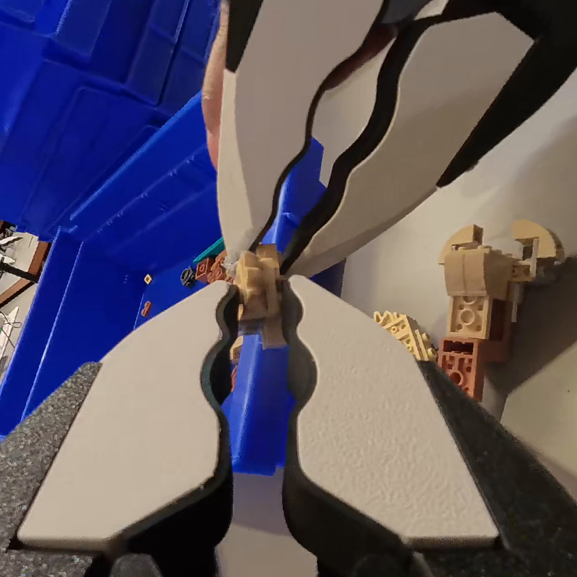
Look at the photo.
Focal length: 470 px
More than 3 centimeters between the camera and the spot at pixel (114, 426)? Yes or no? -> yes
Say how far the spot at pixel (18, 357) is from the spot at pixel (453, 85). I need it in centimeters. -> 42.0 centimeters
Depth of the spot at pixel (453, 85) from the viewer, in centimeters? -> 12.9 centimeters
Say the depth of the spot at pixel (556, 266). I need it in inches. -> 7.6 inches
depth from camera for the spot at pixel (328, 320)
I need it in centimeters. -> 10.7 centimeters
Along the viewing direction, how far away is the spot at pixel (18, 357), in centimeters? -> 41.0 centimeters
